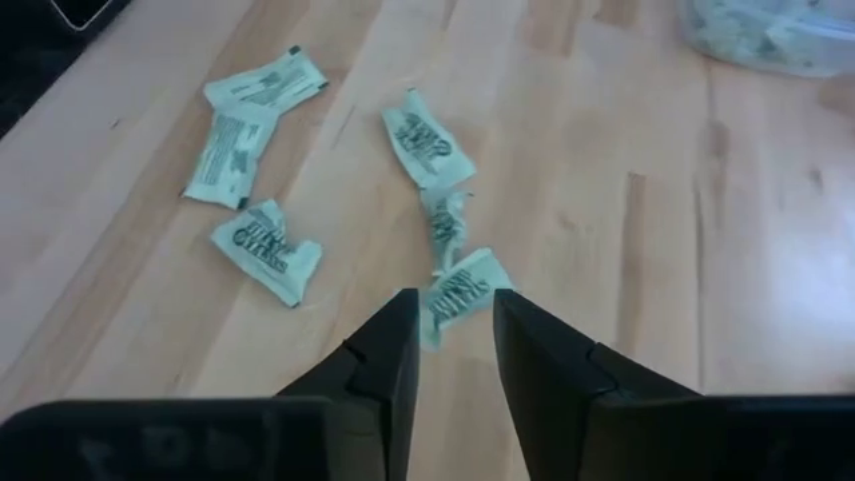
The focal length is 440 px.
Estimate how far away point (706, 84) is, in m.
0.302
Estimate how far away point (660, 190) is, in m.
0.255
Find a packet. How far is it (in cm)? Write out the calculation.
Position in the image: (277, 262)
Endpoints: (237, 215), (306, 284)
Size in the image = √((306 − 237)² + (284 − 215)²) = 98 px
Physical size ≈ 4.7 cm
Depth = focal length × physical size / size in the image = 440 × 4.7 / 98 = 21.1 cm
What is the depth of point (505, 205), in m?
0.235
